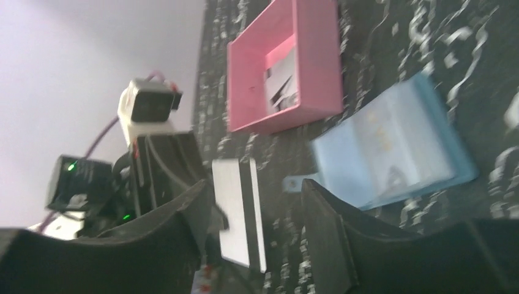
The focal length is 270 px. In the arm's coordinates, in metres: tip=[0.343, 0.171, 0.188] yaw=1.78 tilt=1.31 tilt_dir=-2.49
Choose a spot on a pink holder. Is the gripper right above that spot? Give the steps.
Pink holder: pixel (296, 22)
Spot straight below the gripper: (406, 187)
Gap right in the image ≈ -0.071 m
Gap up in the image ≈ 0.182 m
Image right, in the arm's axes = (cos(yaw), sin(yaw)) = (cos(1.78), sin(1.78)) = (-0.208, 0.978)
Image up, in the arm's axes = (-sin(yaw), cos(yaw)) = (-0.978, -0.208)
Move = gap right * image right + gap up * image up = -0.071 * (-0.208, 0.978) + 0.182 * (-0.978, -0.208) = (-0.163, -0.107) m
Target = tip + move = (0.343, 0.171) + (-0.163, -0.107) = (0.180, 0.064) m
Distance to move = sqrt((-0.163)^2 + (-0.107)^2) = 0.195 m
Lined up (within 0.02 m)? 0.195 >= 0.02, so no
